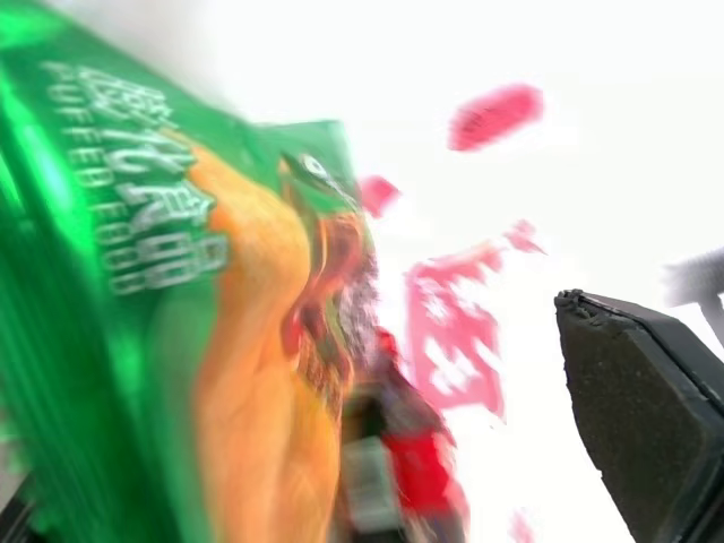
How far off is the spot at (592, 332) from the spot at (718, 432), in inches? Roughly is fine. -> ~1 in
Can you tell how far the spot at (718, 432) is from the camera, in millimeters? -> ~56 mm
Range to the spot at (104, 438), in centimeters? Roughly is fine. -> ~6 cm
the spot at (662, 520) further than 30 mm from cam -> Yes
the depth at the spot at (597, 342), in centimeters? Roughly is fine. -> ~8 cm
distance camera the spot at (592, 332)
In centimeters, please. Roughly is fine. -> ~8 cm
